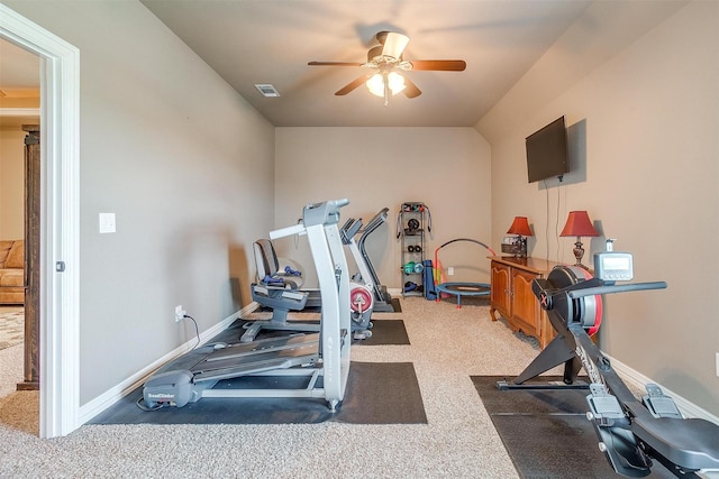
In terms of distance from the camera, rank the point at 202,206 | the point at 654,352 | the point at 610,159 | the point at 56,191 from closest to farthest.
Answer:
the point at 56,191 < the point at 654,352 < the point at 610,159 < the point at 202,206

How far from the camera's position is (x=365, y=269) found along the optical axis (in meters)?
4.57

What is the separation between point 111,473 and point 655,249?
3.48 meters

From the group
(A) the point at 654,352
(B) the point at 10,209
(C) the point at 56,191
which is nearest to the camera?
(C) the point at 56,191

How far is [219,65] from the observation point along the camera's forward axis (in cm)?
344

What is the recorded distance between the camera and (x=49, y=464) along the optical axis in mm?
1643

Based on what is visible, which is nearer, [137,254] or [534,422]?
[534,422]

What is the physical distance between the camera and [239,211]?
4309 millimetres

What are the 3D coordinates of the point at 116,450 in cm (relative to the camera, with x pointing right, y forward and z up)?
(-128, 176, -111)

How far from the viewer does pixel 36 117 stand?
459 centimetres

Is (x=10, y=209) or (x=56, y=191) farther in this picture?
(x=10, y=209)

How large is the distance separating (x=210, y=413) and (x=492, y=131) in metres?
5.17

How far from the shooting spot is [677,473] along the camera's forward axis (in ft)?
4.36

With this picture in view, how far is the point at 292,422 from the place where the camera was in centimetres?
201

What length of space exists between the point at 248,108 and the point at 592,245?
433 cm

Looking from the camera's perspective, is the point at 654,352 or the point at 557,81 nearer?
the point at 654,352

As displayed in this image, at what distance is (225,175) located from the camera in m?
3.88

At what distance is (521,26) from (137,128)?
311 cm

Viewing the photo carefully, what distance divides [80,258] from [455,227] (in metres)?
4.98

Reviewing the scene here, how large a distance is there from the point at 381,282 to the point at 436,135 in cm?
268

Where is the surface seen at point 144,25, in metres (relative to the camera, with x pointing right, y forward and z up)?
(-1.62, 2.51, 1.61)

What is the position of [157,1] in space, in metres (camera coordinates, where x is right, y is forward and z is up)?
(-1.48, 2.46, 1.75)

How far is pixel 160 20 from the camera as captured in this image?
105 inches
